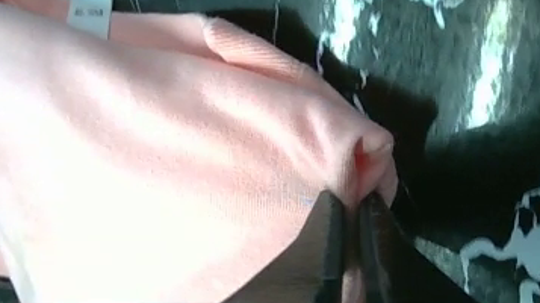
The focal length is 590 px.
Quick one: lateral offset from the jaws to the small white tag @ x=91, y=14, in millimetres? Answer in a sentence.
It comes to 90 millimeters to the left.
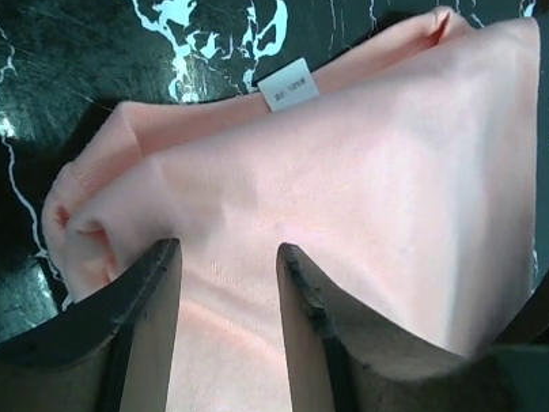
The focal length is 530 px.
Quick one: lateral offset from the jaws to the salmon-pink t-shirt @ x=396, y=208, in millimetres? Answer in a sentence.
It comes to 64 millimeters to the right.
